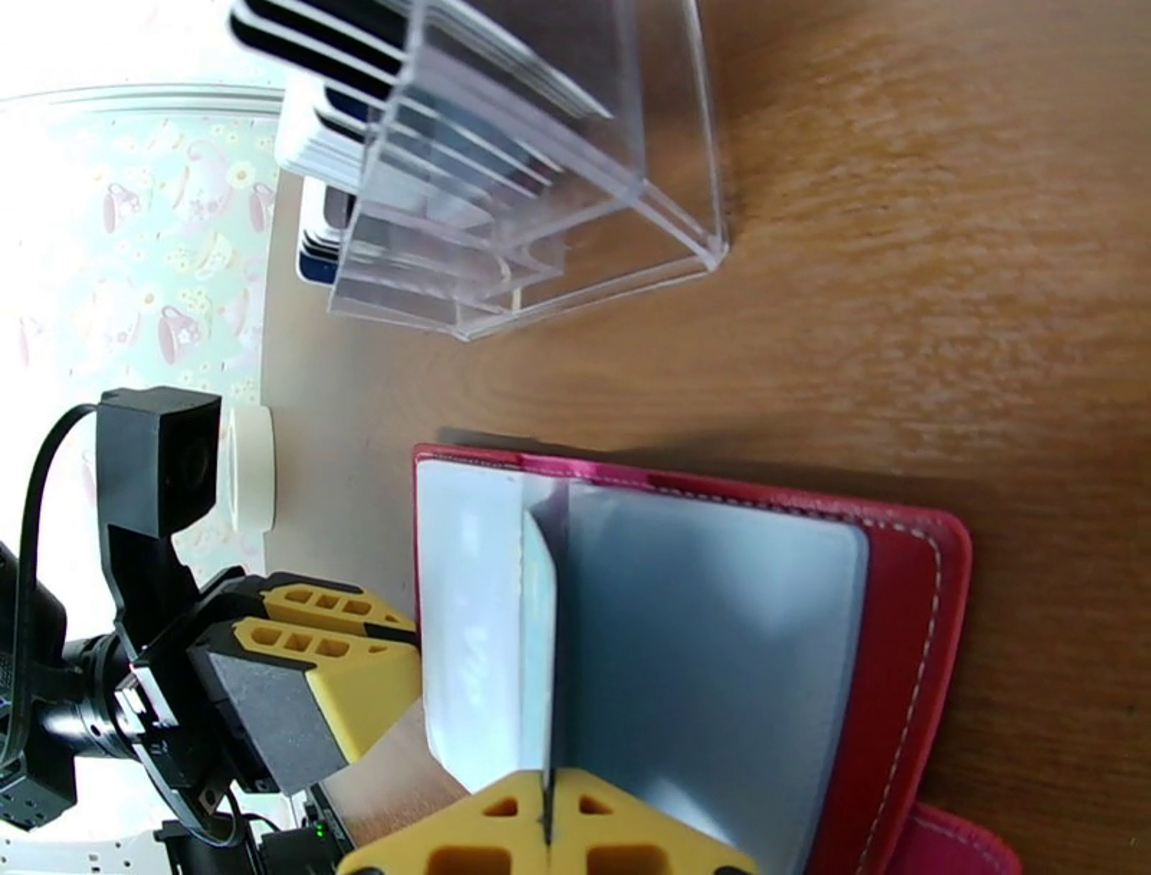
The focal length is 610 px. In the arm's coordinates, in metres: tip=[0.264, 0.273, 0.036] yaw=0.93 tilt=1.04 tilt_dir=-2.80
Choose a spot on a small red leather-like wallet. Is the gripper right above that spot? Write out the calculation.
Small red leather-like wallet: at (781, 557)
Going straight down, the gripper lands at: (655, 751)
Gap right in the image: about 0.024 m
Gap up in the image: about 0.037 m
Image right, in the arm's axes = (cos(yaw), sin(yaw)) = (cos(0.93), sin(0.93)) = (0.598, 0.802)
Image up, in the arm's axes = (-sin(yaw), cos(yaw)) = (-0.802, 0.598)
Move = gap right * image right + gap up * image up = 0.024 * (0.598, 0.802) + 0.037 * (-0.802, 0.598) = (-0.015, 0.041) m
Goal = tip + move = (0.264, 0.273) + (-0.015, 0.041) = (0.249, 0.314) m
Length of the move = sqrt((-0.015)^2 + 0.041^2) = 0.044 m
Lined up (within 0.02 m)? 0.044 >= 0.02, so no
